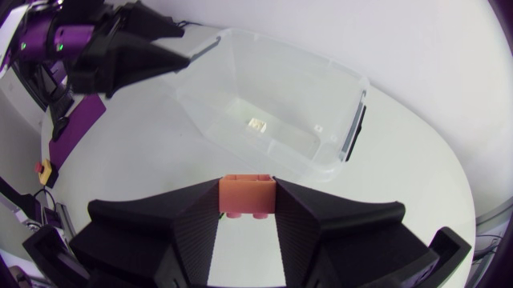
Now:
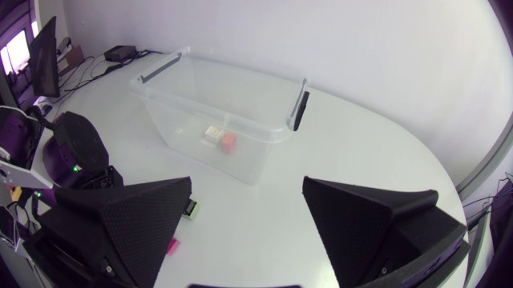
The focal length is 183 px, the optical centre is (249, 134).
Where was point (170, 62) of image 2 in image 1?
[207, 47]
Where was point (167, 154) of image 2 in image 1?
[202, 145]
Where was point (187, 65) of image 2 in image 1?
[227, 49]
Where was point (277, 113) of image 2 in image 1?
[326, 114]
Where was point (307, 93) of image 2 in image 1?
[364, 107]
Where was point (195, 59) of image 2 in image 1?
[236, 43]
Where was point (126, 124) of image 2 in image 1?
[160, 106]
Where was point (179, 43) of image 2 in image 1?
[220, 15]
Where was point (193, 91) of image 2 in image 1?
[234, 77]
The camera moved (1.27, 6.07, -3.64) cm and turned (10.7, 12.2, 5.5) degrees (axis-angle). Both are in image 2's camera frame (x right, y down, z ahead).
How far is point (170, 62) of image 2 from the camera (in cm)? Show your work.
Match in image 1: (207, 47)
Lens distortion: too large to triangulate
Estimated depth ≈ 34.0 cm
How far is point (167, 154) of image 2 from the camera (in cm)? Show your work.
Match in image 1: (202, 145)
Lens distortion: too large to triangulate
Estimated depth ≈ 37.9 cm
